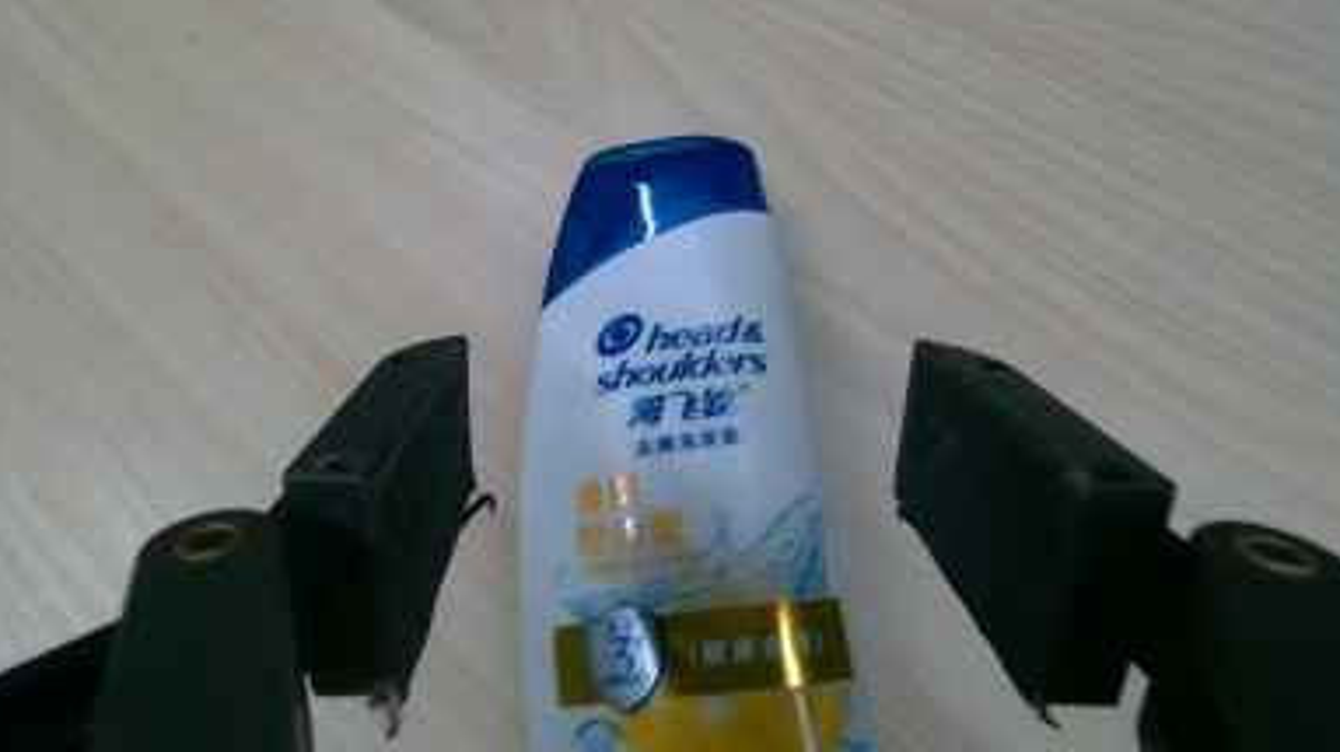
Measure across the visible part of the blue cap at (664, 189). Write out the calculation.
Real size ≈ 4.5 cm
Edge pixels: (560, 234), (750, 153)
Size in pixels = √((750 − 560)² + (234 − 153)²) = 207 px
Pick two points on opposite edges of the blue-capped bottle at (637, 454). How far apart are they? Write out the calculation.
Real size ≈ 5.4 cm
Edge pixels: (525, 464), (815, 440)
Size in pixels = √((815 − 525)² + (464 − 440)²) = 291 px
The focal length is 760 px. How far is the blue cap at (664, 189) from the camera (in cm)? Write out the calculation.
Distance = focal length × real size / size in pixels = 760 × 4.5 / 207 = 16.5 cm
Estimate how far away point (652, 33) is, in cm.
22.1
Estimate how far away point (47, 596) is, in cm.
16.3
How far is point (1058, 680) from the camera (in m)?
0.07
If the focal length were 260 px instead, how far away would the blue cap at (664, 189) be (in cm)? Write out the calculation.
Distance = focal length × real size / size in pixels = 260 × 4.5 / 207 = 5.7 cm
